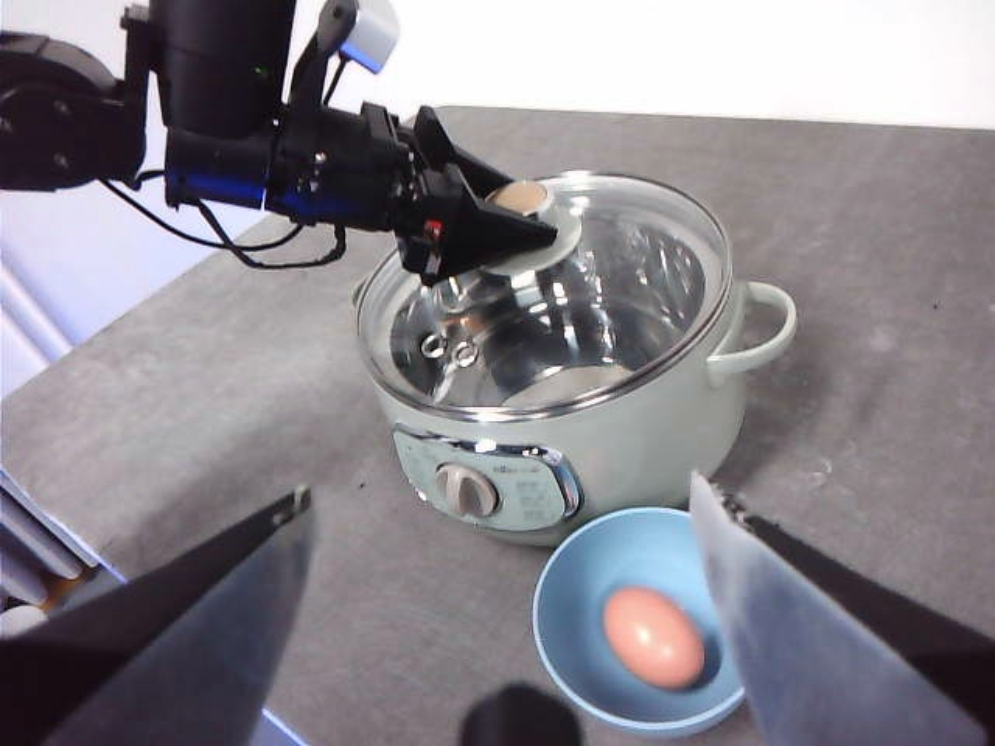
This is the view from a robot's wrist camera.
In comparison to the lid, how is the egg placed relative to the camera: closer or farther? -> Closer.
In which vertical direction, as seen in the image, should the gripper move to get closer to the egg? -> Down.
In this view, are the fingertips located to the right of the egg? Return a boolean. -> False
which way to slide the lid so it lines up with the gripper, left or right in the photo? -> Left.
